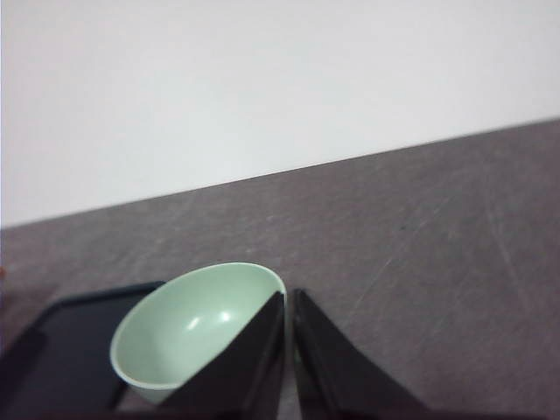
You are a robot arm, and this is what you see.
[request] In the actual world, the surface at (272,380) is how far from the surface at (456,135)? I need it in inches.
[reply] around 27.0 in
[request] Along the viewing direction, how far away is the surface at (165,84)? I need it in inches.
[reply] around 26.8 in
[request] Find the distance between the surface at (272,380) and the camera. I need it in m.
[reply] around 0.090 m
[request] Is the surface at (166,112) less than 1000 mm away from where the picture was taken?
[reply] yes
